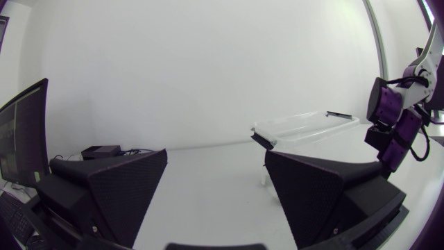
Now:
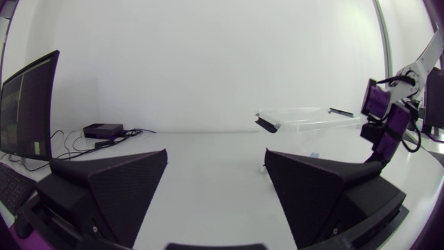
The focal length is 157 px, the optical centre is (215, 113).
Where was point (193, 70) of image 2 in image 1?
[185, 85]
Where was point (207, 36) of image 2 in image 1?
[196, 48]
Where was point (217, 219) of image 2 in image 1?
[221, 239]
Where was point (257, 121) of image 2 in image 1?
[252, 137]
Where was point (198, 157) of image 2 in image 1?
[197, 175]
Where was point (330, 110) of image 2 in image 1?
[327, 113]
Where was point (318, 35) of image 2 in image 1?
[308, 34]
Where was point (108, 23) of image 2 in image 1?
[96, 43]
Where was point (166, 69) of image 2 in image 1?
[157, 85]
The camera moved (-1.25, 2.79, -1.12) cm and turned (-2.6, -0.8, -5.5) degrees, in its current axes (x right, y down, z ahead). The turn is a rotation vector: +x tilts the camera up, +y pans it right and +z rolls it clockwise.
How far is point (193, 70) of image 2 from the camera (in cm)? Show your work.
Match in image 1: (185, 85)
Lens distortion: small
Without the rotation = (185, 85) rotated by (2.6, 0.8, 5.5) degrees = (190, 75)
Shift in y = 75 − 70 = 5 px, too small to triangulate
Estimated depth ≈ 75.9 cm
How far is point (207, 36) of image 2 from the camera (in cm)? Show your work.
Match in image 1: (196, 48)
Lens distortion: too large to triangulate
Estimated depth ≈ 72.3 cm
